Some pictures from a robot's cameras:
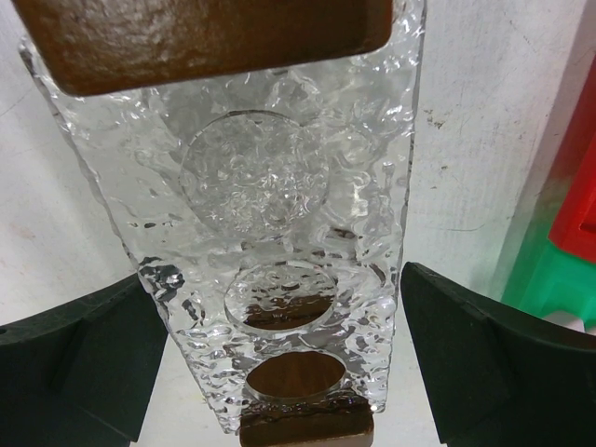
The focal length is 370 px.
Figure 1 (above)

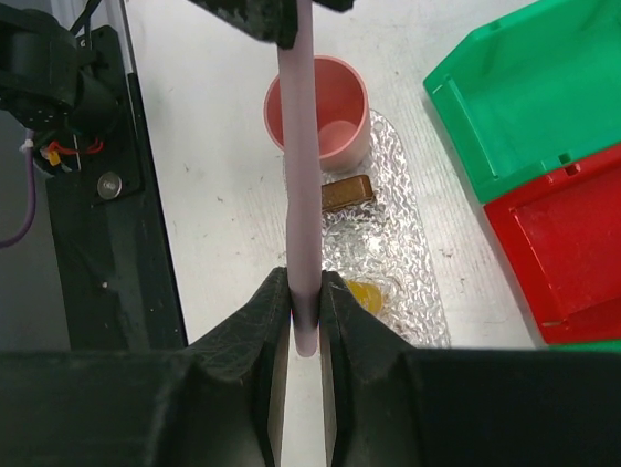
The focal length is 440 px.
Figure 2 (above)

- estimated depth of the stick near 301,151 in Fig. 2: 0.098 m
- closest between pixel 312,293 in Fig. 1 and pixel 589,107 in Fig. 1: Pixel 312,293 in Fig. 1
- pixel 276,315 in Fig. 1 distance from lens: 0.117 m
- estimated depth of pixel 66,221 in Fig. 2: 0.488 m
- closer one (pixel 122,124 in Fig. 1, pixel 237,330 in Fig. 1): Pixel 122,124 in Fig. 1
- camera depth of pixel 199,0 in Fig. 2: 0.063 m
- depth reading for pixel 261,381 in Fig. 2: 0.068 m
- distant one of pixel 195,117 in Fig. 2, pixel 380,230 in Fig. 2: Pixel 195,117 in Fig. 2
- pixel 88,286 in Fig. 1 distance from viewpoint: 0.205 m
